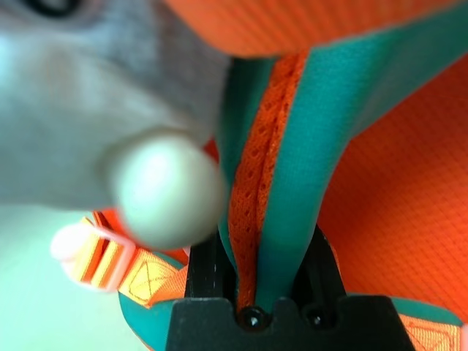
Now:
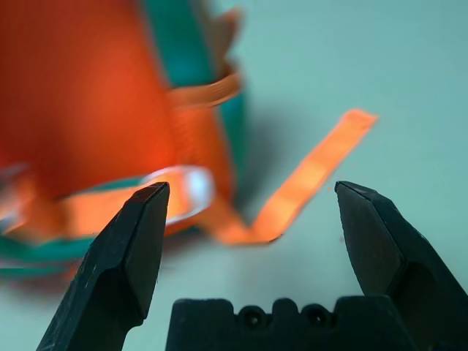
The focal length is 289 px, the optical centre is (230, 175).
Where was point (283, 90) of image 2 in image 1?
out of view
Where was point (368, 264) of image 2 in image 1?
on the gripper
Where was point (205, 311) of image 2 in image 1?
on the gripper
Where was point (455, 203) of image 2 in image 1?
out of view
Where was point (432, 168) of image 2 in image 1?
out of view
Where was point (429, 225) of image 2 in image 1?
out of view
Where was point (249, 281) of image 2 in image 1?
out of view
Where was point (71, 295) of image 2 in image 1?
on the gripper
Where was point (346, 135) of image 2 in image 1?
out of view
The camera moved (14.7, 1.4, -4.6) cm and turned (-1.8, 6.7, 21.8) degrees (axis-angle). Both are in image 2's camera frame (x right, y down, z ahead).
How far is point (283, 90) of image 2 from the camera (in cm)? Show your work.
In image 1: out of view, so can't triangulate
Depth ≈ 34.1 cm
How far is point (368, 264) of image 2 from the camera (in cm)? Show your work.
In image 1: it moves with the camera, so can't triangulate
Depth ≈ 9.7 cm
